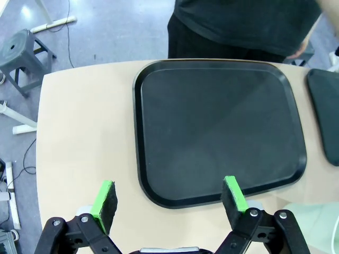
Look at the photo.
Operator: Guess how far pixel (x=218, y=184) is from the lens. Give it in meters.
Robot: 0.312 meters
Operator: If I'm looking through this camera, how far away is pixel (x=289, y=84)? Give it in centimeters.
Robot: 36.9 centimeters
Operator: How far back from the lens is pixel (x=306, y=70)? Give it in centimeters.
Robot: 40.8 centimeters
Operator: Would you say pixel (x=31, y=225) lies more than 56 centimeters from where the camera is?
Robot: Yes
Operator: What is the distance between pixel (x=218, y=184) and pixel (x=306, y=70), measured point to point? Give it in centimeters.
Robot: 39.5 centimeters
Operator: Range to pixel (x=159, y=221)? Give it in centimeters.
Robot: 29.1 centimeters
